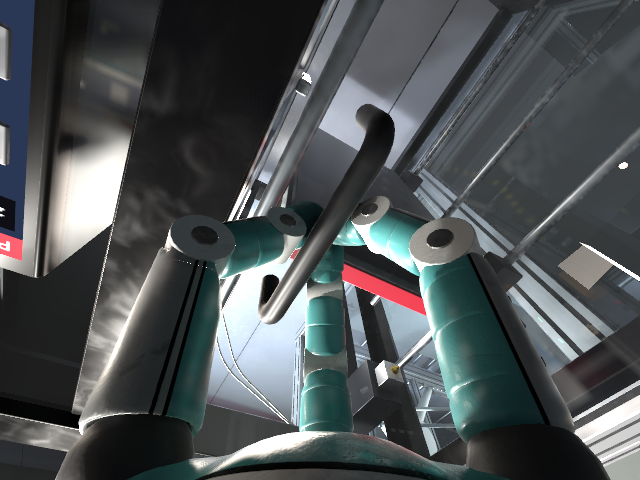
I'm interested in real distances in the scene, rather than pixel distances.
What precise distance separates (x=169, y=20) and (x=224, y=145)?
0.054 m

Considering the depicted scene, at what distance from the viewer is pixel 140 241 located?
0.176m

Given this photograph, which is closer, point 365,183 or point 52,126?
point 365,183

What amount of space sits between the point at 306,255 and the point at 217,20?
0.107 meters

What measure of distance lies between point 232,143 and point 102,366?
0.218 metres

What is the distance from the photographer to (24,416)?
250 mm

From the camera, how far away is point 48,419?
0.255 m

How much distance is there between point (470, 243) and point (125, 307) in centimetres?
22.2

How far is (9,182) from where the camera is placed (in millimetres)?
142

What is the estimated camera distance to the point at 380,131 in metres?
0.095

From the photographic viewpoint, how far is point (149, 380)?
4.9 centimetres

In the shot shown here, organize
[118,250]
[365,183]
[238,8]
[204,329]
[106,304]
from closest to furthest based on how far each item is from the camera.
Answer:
[204,329], [365,183], [238,8], [118,250], [106,304]

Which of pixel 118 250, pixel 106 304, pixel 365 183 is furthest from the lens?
pixel 106 304

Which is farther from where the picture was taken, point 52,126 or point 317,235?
point 52,126

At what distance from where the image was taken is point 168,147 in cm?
14.8

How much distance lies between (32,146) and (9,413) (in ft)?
0.851

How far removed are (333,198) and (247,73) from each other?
78 millimetres

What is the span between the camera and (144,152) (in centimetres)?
14.9

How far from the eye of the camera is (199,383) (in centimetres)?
5.5

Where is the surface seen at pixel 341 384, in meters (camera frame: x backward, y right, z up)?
(-0.109, 0.008, -0.055)

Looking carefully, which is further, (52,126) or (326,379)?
(52,126)

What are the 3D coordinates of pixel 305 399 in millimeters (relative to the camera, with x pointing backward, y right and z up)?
(-106, -5, -59)

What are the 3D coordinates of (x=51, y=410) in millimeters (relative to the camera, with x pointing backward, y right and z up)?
(-261, -244, -155)
